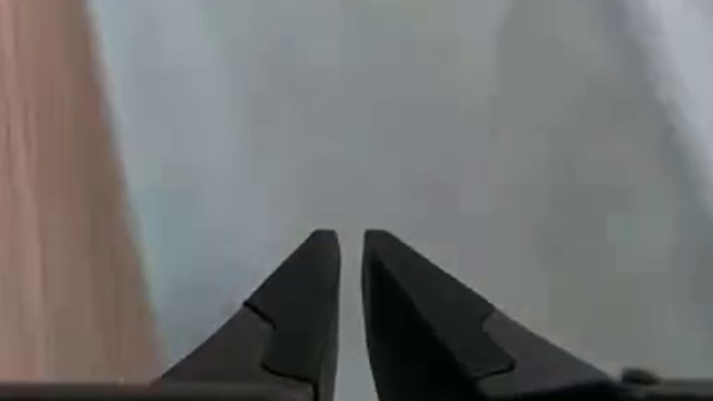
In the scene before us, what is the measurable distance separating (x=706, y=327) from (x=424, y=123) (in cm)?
6.8

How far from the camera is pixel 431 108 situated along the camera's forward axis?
5.08 inches

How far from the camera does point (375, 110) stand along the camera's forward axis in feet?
0.416

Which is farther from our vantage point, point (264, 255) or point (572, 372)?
point (264, 255)

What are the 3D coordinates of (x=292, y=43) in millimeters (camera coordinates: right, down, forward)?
(-13, -33, 123)

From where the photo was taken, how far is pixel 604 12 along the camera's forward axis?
0.439ft

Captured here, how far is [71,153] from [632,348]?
11.9cm

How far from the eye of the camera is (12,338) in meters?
0.119

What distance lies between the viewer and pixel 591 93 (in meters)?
0.132

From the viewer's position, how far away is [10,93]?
0.120 metres

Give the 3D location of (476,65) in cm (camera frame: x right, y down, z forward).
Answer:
(2.6, -2.9, 13.2)

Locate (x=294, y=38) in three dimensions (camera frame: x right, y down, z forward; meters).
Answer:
(-0.013, -0.034, 0.123)

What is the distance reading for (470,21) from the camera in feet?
0.436

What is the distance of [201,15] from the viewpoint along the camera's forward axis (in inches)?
4.81

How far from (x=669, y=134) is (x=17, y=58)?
13.7 centimetres

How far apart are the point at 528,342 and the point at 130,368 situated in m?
0.083

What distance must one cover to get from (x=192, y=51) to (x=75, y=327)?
61 mm

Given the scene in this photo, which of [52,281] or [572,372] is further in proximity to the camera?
[52,281]

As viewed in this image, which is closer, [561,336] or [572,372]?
[572,372]

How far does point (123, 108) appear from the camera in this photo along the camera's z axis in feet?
0.396

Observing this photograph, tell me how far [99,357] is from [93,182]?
0.035m
